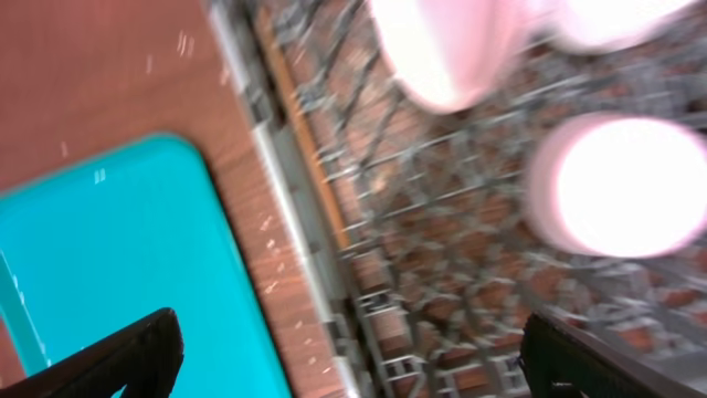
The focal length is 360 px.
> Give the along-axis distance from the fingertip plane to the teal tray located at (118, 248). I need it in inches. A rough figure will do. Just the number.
11
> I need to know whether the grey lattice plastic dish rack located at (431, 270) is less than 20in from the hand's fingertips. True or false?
true
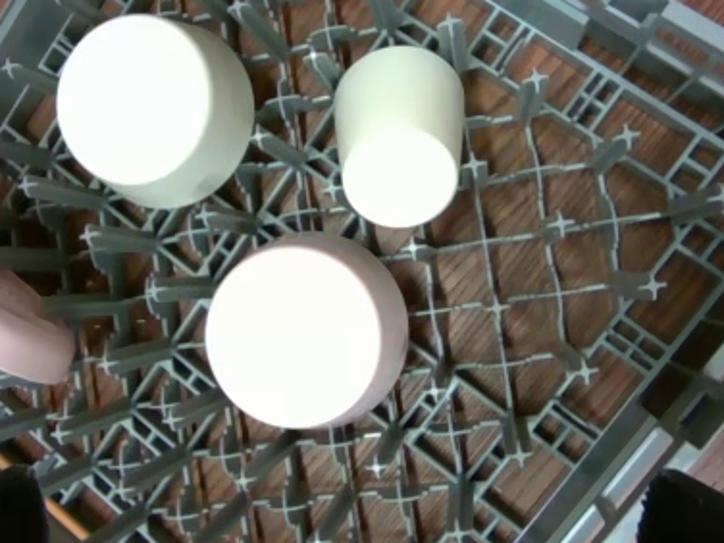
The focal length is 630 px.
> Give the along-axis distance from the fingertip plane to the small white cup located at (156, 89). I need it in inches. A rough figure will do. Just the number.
12
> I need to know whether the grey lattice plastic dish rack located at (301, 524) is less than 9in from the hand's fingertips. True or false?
false
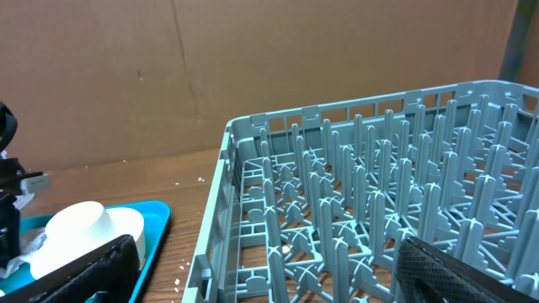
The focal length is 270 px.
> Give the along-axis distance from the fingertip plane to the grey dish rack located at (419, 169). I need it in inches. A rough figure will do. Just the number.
10
